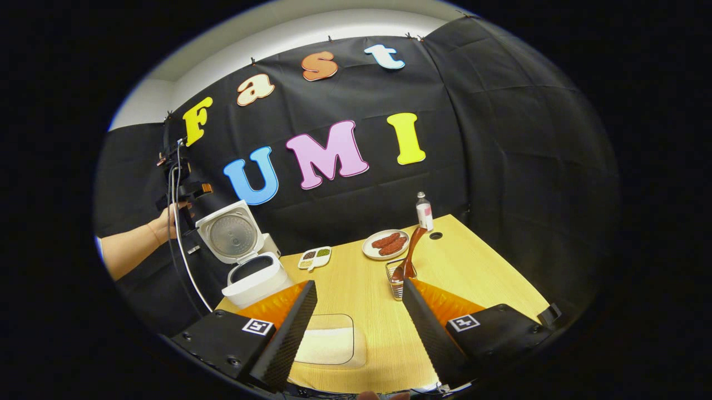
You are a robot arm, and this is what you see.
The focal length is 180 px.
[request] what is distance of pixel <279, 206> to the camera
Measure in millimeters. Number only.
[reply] 899
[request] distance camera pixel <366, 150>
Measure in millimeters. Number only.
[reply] 850
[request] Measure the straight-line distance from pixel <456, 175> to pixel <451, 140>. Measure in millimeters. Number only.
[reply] 237
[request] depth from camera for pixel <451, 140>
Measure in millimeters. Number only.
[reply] 857
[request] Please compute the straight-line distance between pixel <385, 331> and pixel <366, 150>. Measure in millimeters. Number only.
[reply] 845
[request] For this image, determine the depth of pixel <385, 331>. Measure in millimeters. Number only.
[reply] 333
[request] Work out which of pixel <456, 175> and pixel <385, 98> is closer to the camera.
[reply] pixel <385, 98>
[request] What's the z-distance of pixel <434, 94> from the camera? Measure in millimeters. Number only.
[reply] 777
